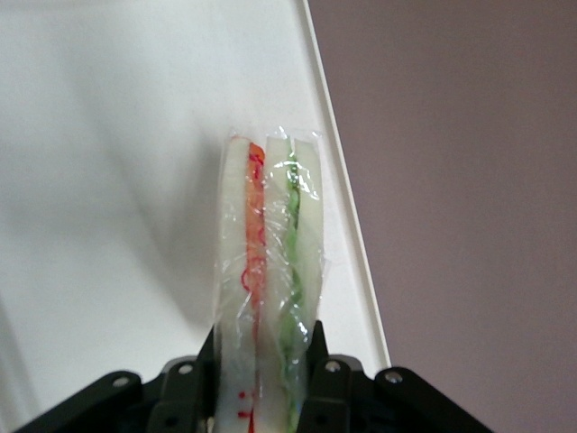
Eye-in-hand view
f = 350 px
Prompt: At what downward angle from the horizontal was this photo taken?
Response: 76°

